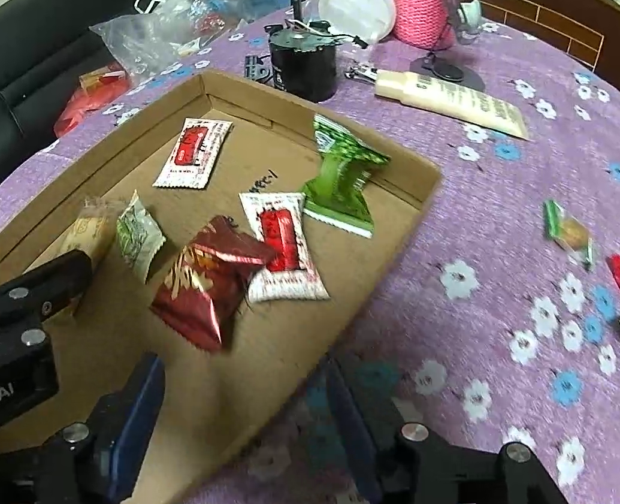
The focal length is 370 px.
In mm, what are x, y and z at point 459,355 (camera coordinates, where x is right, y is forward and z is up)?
(80, 177, -52)

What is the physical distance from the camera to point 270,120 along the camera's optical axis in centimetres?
25.8

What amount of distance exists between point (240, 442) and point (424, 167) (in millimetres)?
172

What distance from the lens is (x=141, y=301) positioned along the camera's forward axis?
0.625ft

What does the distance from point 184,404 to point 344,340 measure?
8.7cm

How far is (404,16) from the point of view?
342 millimetres

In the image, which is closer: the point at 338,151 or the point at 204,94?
the point at 338,151

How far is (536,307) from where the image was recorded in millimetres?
192

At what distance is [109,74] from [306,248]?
33.89 inches

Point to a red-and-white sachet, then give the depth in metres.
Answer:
(283, 244), 0.185 metres

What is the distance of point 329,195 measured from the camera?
202 millimetres

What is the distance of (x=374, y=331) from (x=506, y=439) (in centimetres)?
9.4

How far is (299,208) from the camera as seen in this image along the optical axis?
0.205m

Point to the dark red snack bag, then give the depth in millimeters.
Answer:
(211, 283), 166 millimeters

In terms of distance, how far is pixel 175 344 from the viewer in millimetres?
178

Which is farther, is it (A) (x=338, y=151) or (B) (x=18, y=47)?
(B) (x=18, y=47)

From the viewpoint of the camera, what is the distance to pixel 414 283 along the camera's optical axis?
20.1 centimetres

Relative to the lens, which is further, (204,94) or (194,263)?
(204,94)

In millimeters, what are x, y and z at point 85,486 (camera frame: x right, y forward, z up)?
(-44, 54, -49)
